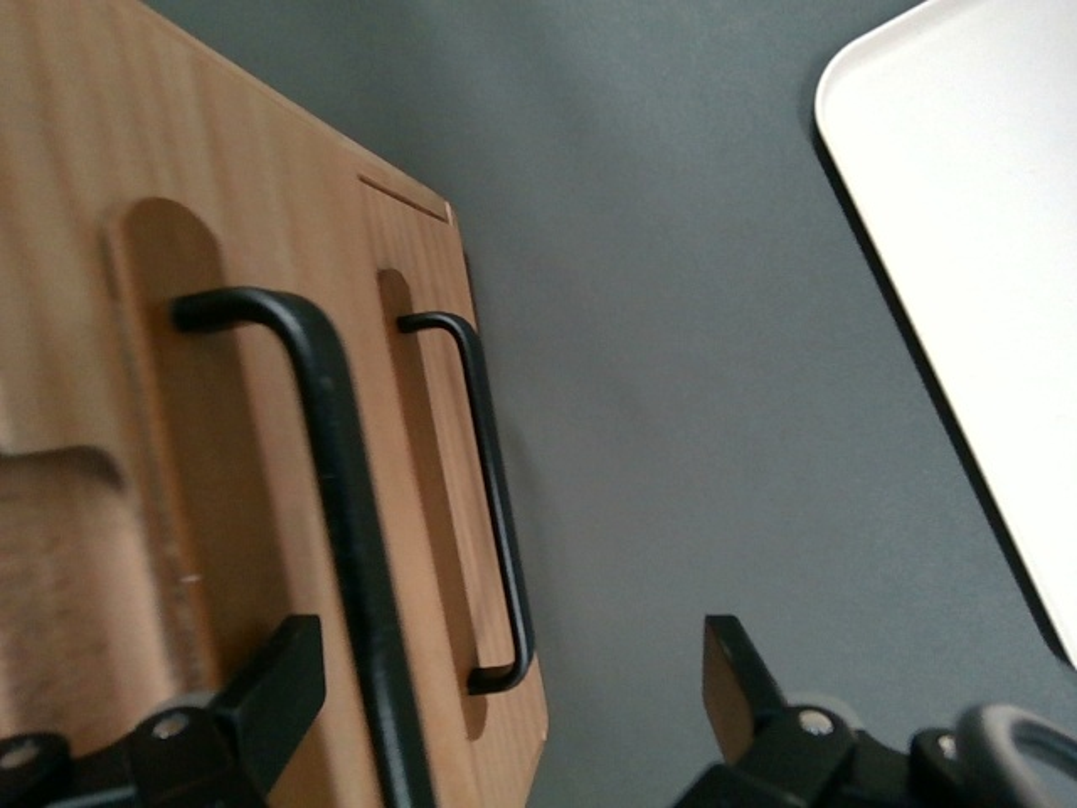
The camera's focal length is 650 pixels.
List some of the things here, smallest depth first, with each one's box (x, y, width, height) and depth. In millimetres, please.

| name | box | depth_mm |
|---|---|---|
| wooden box | [0, 0, 545, 808] | 116 |
| white tray | [816, 0, 261, 660] | 338 |

